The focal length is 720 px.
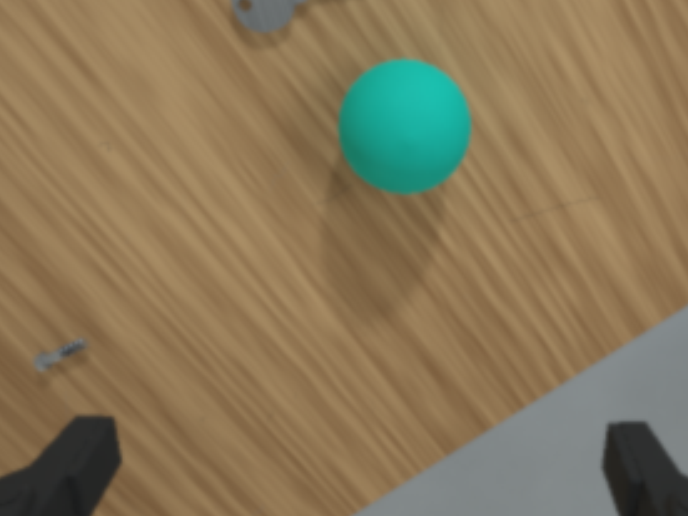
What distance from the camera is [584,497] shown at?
0.286 metres

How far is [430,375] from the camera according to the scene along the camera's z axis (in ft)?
0.872

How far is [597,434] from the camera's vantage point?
276 millimetres

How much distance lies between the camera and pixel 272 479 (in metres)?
0.281

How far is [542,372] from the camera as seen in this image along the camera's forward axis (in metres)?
0.265

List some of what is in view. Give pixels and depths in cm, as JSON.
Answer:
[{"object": "bolt", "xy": [58, 355], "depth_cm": 25.7}, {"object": "ball", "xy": [405, 125], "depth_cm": 19.5}]

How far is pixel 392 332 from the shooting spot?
0.853 ft

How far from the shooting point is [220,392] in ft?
0.879

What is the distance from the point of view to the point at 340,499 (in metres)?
0.284
